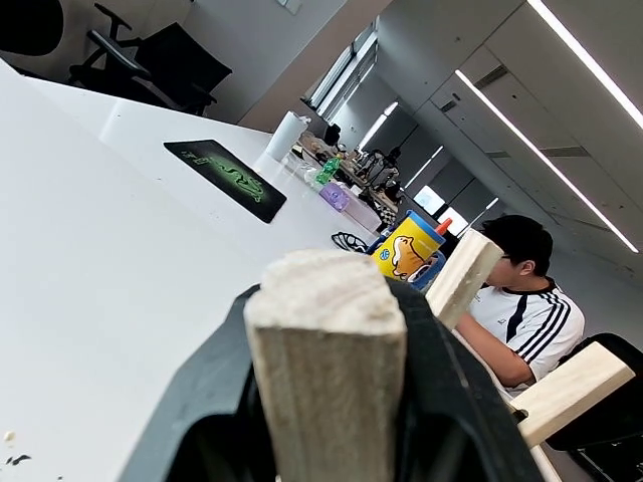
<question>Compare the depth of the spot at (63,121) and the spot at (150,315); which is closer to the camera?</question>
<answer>spot at (150,315)</answer>
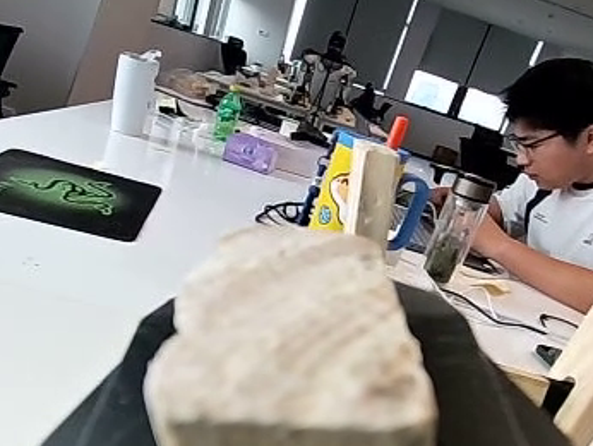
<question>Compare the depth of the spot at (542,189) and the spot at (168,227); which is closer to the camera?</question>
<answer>spot at (168,227)</answer>
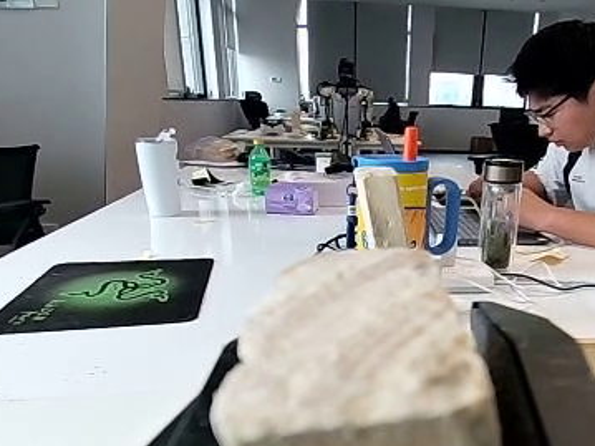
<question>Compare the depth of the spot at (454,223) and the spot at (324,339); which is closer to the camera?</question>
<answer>spot at (324,339)</answer>
